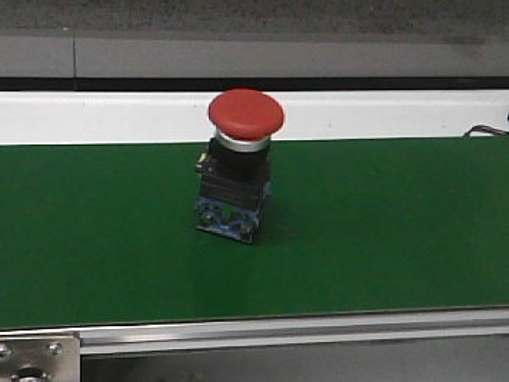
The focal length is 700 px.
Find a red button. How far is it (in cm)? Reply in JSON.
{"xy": [246, 115], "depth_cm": 35.0}
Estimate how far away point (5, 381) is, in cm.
35.2
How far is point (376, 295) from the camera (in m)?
0.372
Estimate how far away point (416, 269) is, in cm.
38.7
